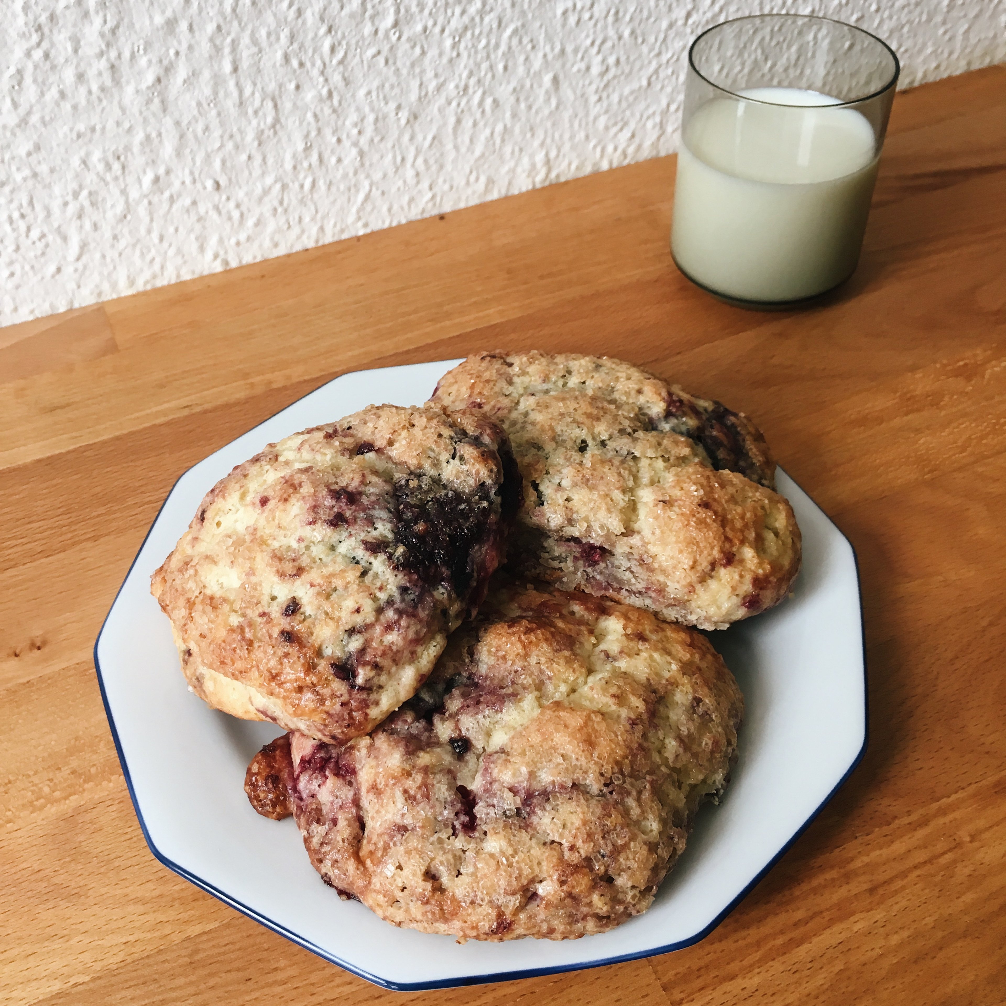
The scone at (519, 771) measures 12 cm across.
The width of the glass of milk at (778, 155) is 7 cm.
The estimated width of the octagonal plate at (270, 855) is 20 cm.
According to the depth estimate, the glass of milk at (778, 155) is 55 cm from the camera.
